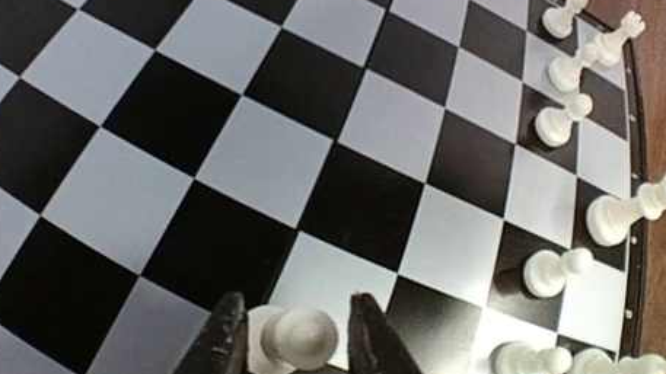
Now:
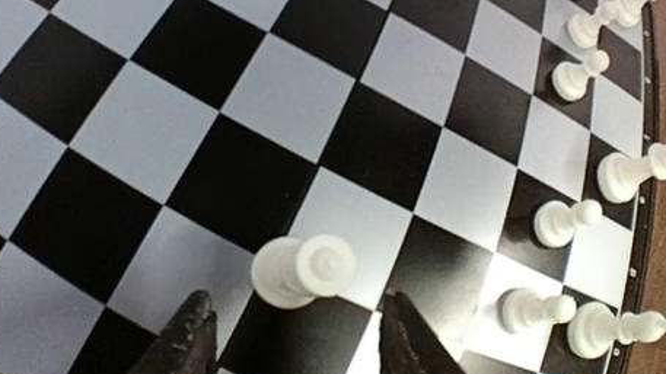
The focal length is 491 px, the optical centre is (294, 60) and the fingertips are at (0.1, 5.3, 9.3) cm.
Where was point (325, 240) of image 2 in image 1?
[308, 310]
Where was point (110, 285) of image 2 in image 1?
[87, 358]
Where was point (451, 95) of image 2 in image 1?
[432, 150]
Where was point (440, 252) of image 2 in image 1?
[428, 311]
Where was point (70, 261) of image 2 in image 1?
[46, 333]
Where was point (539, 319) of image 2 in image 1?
[534, 372]
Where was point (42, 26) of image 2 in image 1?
[12, 92]
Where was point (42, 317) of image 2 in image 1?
out of view
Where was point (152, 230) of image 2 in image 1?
[128, 301]
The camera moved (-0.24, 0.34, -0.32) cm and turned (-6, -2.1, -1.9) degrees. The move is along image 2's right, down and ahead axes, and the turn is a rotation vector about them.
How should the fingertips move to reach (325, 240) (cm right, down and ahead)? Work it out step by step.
Match in image 1: (308, 310)
Lens distortion: too large to triangulate
Depth: about 9.2 cm
Right of the camera = (x - centre x) * depth / focal length = (325 - 294) * 9.2 / 491 = 0.6 cm
Down from the camera = (y - centre y) * depth / focal length = (240 - 60) * 9.2 / 491 = 3.4 cm
Offset = (right, down, depth) - fingertips = (0.6, 3.4, 9.2) - (0.1, 5.3, 9.3) = (0.5, -1.9, -0.1) cm
Between the fingers? maybe
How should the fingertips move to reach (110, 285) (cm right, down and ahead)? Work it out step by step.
Match in image 1: (87, 358)
Lens distortion: too large to triangulate
Depth: about 11.1 cm
Right of the camera: about -4.7 cm
Down from the camera: about 5.8 cm
Offset = (right, down, depth) - fingertips = (-4.7, 5.8, 11.1) - (0.1, 5.3, 9.3) = (-4.8, 0.5, 1.8) cm
Between the fingers? maybe
